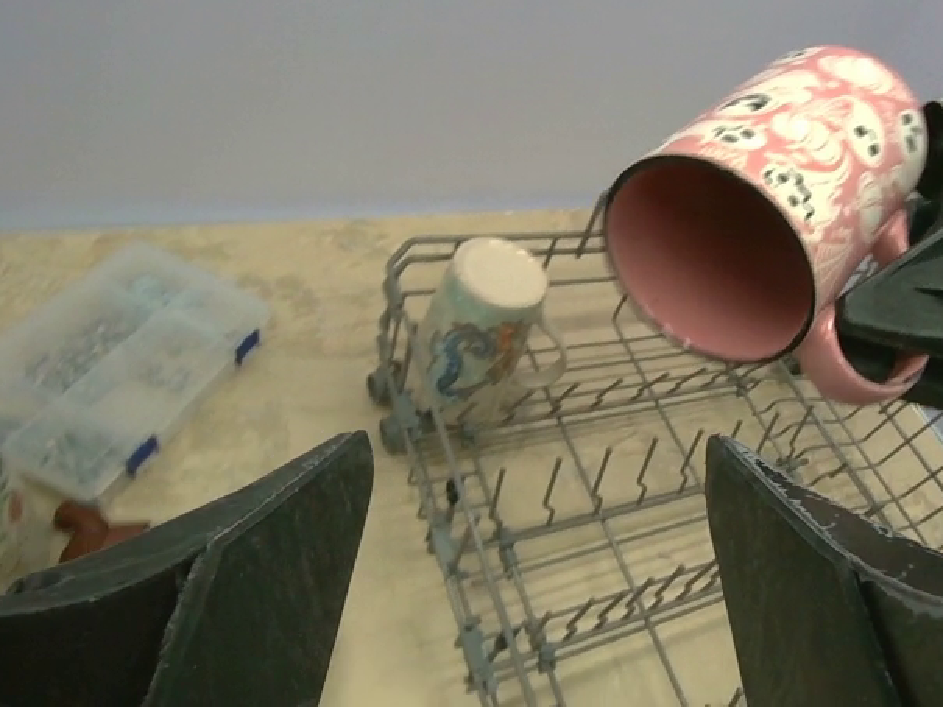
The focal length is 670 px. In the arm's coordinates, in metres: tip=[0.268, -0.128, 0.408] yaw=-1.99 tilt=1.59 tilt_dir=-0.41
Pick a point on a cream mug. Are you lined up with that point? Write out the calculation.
Cream mug: at (480, 326)
Where the gripper would land if lowered vertically: below the image
Gap right in the image ≈ 0.016 m
Gap up in the image ≈ 0.250 m
Image right, in the arm's axes = (cos(yaw), sin(yaw)) = (cos(-1.99), sin(-1.99)) = (-0.407, -0.913)
Image up, in the arm's axes = (-sin(yaw), cos(yaw)) = (0.913, -0.407)
Move = gap right × image right + gap up × image up = 0.016 × (-0.407, -0.913) + 0.250 × (0.913, -0.407) = (0.222, -0.116) m
Goal = tip + move = (0.268, -0.128) + (0.222, -0.116) = (0.490, -0.244) m
Distance to move = √(0.222² + (-0.116)²) = 0.250 m
Lined up (within 0.02 m)? 0.250 ≥ 0.02, so no
